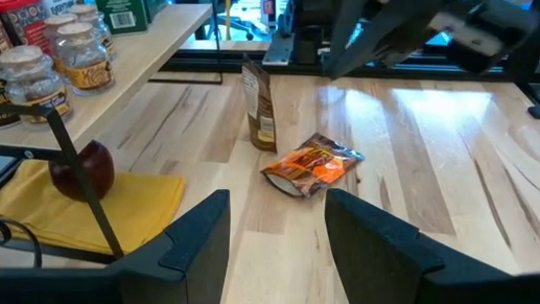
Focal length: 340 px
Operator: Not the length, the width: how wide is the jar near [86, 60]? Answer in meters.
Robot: 0.038 m.
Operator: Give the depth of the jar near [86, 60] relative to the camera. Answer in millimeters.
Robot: 305 mm.
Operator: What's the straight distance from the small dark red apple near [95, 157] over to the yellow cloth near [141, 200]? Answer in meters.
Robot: 0.073 m.
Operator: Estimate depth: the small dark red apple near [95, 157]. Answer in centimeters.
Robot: 38.2 cm.
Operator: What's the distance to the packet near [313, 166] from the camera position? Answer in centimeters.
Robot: 42.5 cm.
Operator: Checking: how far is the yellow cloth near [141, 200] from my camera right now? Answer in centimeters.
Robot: 40.6 cm.
